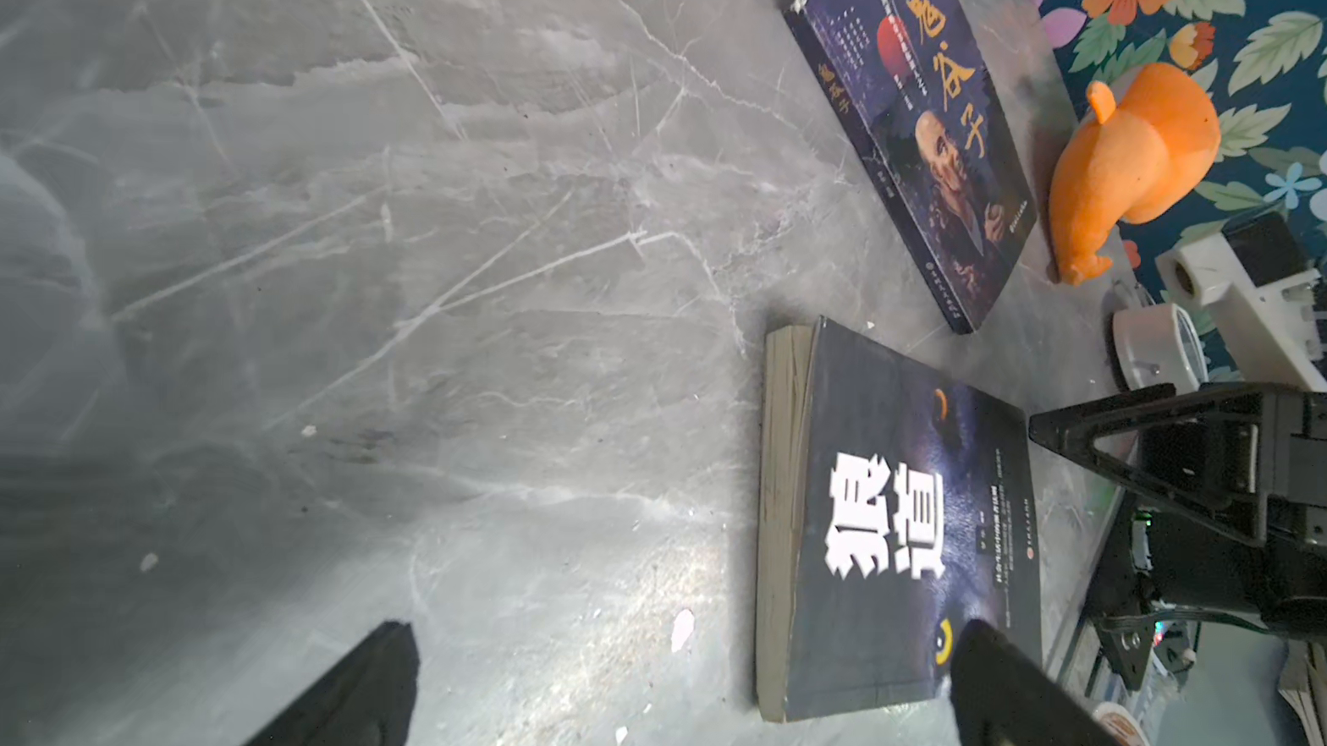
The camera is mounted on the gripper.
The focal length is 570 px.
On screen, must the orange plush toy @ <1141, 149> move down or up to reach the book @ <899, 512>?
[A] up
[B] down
[B] down
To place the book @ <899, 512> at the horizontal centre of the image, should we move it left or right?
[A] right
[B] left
[B] left
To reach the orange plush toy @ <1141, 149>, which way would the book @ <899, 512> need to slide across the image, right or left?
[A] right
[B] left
[A] right
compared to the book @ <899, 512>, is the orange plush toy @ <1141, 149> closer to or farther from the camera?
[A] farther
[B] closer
[A] farther
